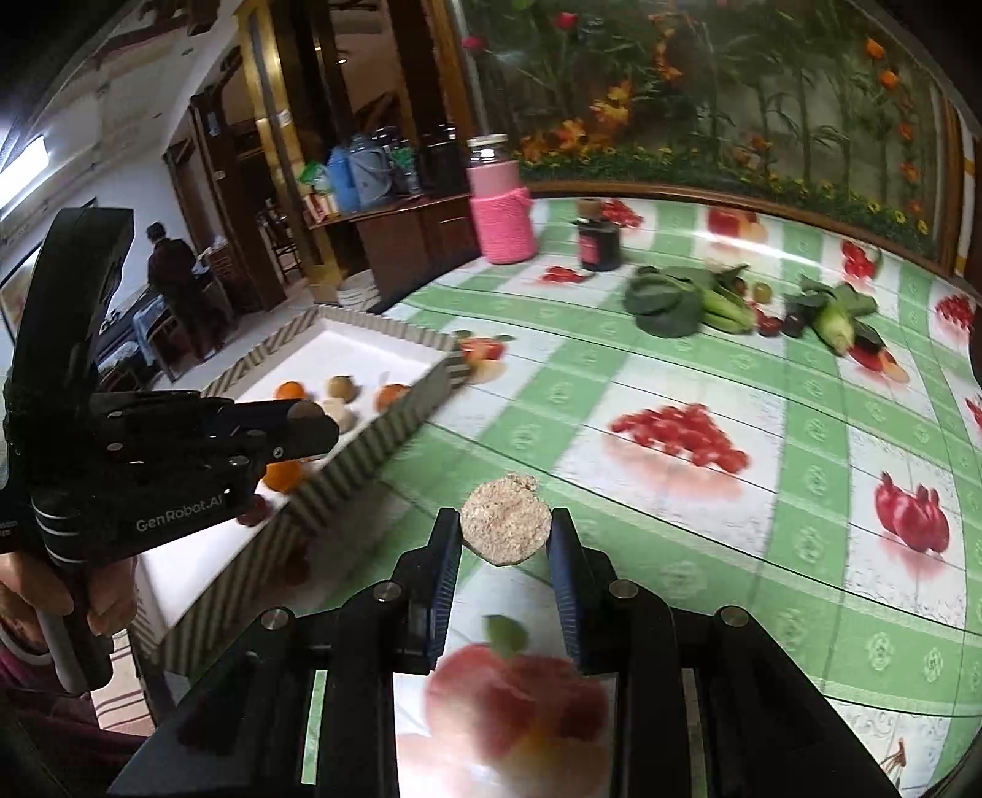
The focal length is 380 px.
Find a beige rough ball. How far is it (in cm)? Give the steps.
Pixel: (505, 526)
Endpoints: (490, 481), (522, 562)
Apparent size = sqrt((522 - 490)^2 + (562 - 481)^2) = 87 px
Actual size ≈ 2.8 cm
Depth = focal length * actual size / apparent size = 380 * 2.8 / 87 = 12.2 cm
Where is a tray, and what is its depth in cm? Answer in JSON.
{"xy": [393, 424], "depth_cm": 25.2}
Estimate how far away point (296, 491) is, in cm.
19.6
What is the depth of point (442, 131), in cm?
125.5
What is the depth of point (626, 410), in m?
0.254
